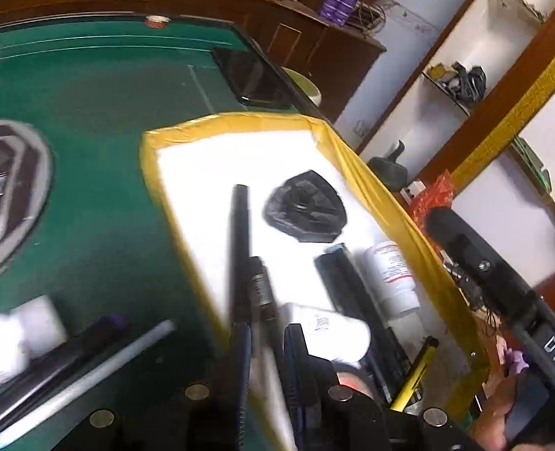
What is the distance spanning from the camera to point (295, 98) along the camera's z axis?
406 millimetres

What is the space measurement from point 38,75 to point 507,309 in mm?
466

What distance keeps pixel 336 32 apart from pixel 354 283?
132.3 centimetres

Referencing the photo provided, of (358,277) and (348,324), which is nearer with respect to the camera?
(348,324)

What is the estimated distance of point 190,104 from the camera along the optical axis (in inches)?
12.69

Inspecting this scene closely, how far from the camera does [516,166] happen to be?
0.906m

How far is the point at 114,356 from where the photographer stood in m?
0.147

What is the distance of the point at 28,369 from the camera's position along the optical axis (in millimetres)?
108

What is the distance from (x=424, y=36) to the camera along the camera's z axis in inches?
45.50

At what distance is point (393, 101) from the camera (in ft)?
3.724

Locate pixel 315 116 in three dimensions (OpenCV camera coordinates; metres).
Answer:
(0.052, -0.146, 0.397)

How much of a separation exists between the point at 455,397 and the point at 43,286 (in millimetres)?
306

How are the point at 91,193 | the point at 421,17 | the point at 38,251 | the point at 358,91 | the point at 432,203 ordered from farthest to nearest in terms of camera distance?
the point at 358,91 > the point at 421,17 > the point at 432,203 > the point at 91,193 > the point at 38,251

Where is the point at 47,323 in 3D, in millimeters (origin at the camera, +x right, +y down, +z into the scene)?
(-114, 46, 118)

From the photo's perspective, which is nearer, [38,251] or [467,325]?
[38,251]

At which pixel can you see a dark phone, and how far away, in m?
[254, 76], 0.406 m

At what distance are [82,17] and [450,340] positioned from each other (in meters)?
0.695

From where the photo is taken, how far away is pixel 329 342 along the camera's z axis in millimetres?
177
